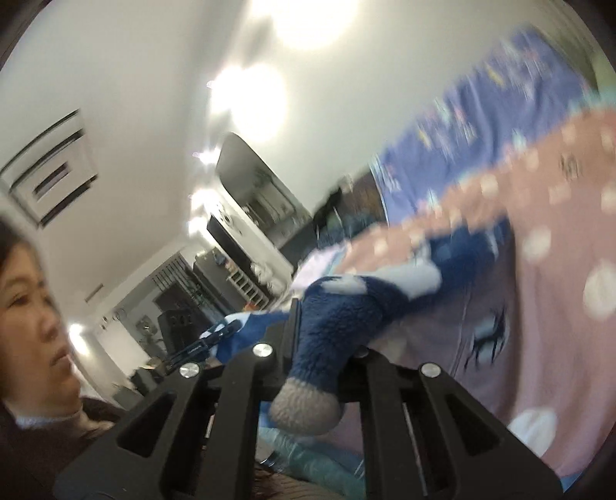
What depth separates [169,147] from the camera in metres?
2.430

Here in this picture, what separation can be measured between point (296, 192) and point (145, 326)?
429.1 cm

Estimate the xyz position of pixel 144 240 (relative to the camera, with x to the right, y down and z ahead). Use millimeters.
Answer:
(-2999, -99, 3607)

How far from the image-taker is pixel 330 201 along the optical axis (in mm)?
1836

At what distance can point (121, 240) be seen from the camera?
120.05 inches

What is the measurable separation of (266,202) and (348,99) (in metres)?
3.278

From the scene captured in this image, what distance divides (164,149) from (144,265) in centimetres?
305.5

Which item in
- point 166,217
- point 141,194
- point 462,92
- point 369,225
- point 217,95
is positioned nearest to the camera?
point 462,92

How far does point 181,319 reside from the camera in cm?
39.7

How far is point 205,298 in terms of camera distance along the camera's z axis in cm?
490.4

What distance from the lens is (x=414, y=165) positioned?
4.000 feet

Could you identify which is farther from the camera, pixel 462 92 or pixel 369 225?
pixel 369 225

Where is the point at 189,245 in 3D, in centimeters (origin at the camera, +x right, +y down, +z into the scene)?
(-273.8, 0.8, 502.6)

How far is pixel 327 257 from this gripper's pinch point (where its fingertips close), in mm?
1235

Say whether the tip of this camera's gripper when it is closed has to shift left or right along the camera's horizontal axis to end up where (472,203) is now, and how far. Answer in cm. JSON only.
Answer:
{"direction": "right", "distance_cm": 58.0}

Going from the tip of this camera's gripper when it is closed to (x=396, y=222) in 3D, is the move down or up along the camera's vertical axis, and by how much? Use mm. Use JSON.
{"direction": "up", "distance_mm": 168}

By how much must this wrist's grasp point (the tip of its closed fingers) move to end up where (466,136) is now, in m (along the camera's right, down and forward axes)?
(0.787, -0.579, 0.772)

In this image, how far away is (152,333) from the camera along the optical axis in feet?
13.023

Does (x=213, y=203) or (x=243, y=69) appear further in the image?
(x=213, y=203)

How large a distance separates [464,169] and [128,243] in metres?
4.540

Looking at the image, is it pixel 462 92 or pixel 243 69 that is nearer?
pixel 462 92

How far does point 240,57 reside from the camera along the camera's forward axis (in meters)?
1.593

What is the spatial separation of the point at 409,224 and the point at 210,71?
234.5cm

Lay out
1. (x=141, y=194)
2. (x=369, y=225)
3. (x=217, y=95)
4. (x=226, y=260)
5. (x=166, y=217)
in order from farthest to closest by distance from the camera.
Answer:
(x=226, y=260), (x=166, y=217), (x=141, y=194), (x=217, y=95), (x=369, y=225)

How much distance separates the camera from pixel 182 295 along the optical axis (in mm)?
4649

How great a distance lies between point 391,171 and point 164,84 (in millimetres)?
2218

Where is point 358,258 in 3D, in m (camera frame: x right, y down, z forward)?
(0.239, 0.060, 1.115)
